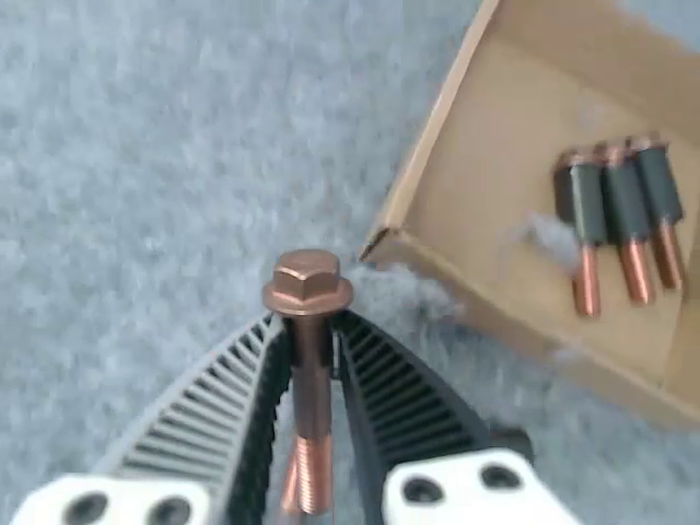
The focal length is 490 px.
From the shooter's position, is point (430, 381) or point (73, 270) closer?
point (430, 381)

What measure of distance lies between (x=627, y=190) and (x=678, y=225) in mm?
39

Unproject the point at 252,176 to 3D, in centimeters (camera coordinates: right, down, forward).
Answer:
(-4.1, -3.6, 20.2)

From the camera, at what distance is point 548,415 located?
0.614 ft

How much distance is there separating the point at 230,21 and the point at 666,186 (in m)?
0.207

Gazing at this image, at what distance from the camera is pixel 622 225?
209 millimetres

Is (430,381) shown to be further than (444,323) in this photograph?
No

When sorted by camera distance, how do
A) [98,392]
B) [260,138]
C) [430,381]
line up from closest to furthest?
[430,381] → [98,392] → [260,138]

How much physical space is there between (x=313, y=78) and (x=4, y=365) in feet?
0.537

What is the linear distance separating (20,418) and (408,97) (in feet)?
0.644

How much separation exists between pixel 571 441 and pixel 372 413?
128mm

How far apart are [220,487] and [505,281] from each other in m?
0.153

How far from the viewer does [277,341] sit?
108mm

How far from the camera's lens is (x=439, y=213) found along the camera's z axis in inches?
8.09

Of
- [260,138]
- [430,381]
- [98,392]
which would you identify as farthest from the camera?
[260,138]

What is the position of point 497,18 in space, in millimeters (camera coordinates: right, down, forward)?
(69, -117, 237)

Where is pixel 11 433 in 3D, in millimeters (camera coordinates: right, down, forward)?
(-109, 54, 158)

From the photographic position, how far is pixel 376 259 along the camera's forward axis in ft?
0.581

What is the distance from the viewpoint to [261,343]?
10.7cm

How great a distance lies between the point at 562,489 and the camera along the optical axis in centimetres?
17.9

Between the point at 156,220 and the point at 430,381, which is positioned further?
the point at 156,220

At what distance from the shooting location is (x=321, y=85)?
0.222 meters

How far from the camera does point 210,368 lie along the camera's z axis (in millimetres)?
101
